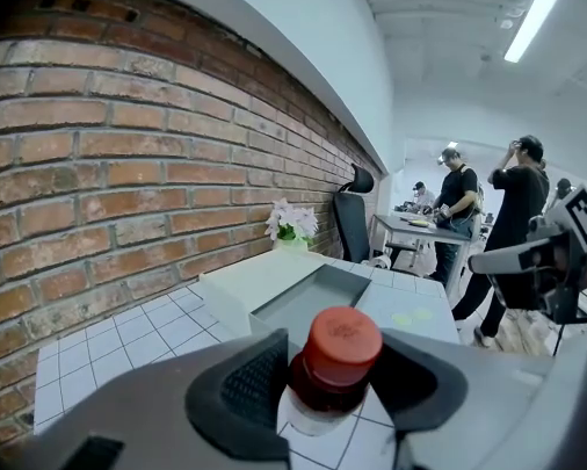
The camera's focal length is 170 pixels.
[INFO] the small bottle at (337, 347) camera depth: 5.4 cm
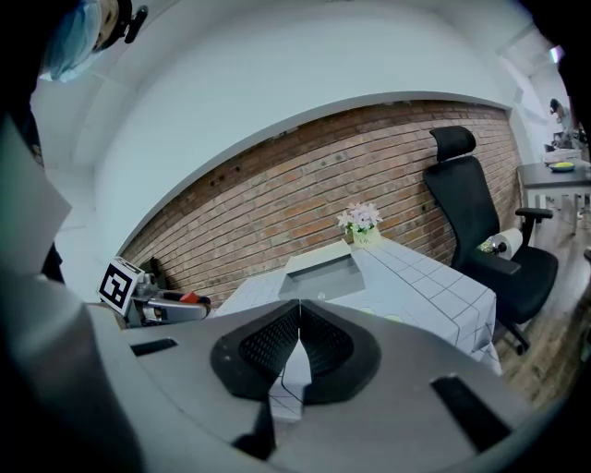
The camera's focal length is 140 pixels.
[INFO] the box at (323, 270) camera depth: 47.8 cm
